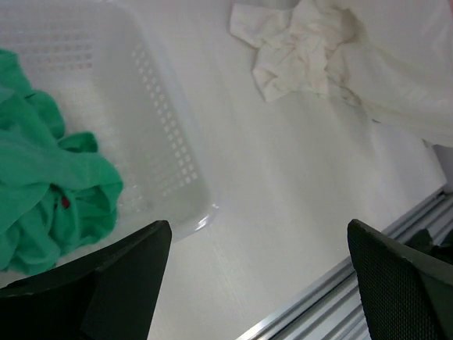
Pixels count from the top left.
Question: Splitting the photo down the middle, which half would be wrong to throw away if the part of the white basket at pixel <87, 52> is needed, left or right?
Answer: left

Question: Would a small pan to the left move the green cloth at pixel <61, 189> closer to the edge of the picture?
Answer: no

